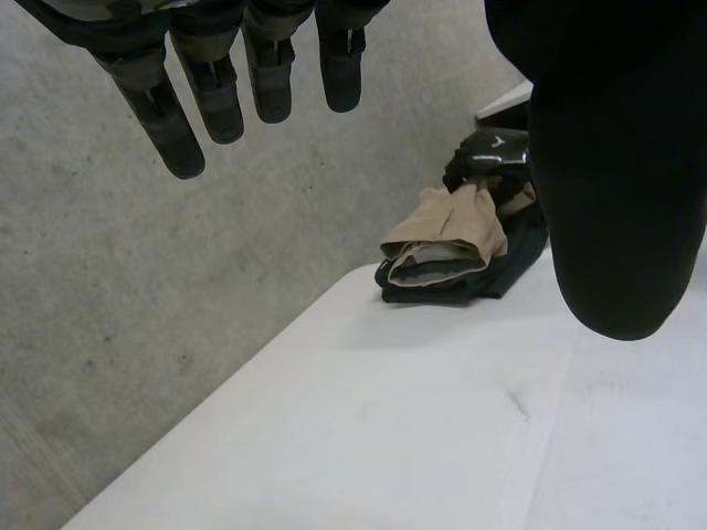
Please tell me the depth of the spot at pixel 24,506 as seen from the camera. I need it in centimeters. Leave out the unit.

51.9

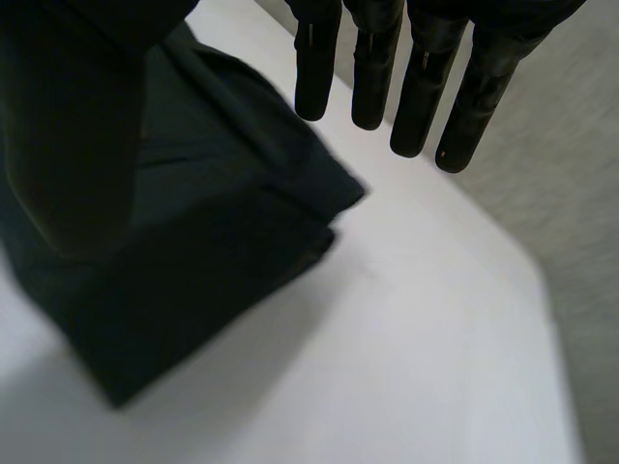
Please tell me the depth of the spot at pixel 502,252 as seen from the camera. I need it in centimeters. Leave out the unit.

55.3

